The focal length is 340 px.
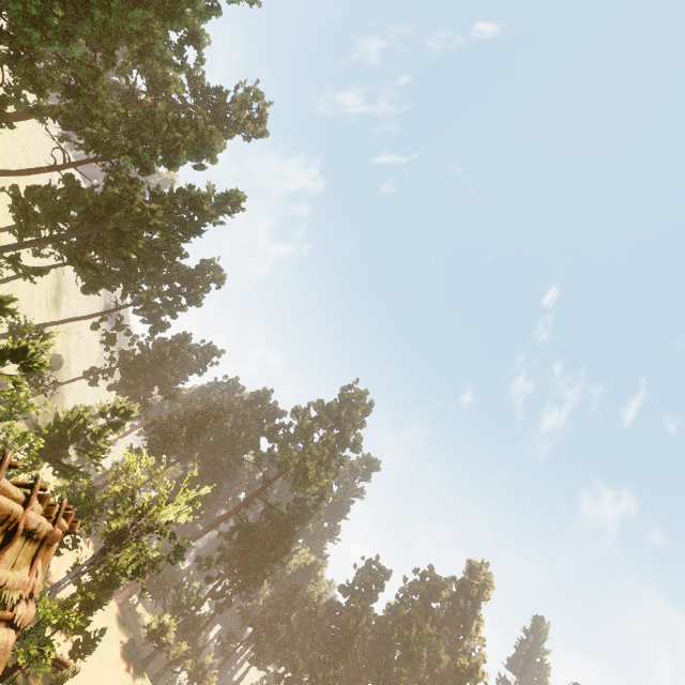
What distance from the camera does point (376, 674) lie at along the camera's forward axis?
5725 centimetres

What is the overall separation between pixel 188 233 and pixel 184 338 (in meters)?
22.8

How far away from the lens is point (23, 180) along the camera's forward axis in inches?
2468

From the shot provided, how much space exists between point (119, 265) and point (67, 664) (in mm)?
38182

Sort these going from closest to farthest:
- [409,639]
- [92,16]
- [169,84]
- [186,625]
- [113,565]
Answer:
[92,16]
[113,565]
[169,84]
[186,625]
[409,639]

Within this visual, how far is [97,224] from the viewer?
3622 cm

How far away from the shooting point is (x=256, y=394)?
72438 mm

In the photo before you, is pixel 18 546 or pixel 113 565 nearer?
pixel 18 546

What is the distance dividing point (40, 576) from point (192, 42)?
42634 mm

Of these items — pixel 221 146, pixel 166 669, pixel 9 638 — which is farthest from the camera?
pixel 166 669

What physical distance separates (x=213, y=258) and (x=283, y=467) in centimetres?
3619

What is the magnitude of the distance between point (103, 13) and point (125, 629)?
63109mm

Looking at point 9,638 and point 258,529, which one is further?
point 258,529

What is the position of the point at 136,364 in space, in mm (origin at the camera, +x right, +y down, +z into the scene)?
(-32898, 3503, 54688)

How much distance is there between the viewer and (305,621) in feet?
205

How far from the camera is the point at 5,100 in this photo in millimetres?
24953

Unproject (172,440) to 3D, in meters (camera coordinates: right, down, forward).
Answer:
(-26.00, 15.01, 52.50)

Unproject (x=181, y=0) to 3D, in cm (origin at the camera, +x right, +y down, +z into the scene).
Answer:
(-1027, -2181, 2184)

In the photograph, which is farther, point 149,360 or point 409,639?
point 409,639

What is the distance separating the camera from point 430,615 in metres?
63.8

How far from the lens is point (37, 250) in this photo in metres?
39.7

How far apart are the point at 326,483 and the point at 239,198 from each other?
160 feet

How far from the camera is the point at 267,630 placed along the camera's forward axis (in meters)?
59.6
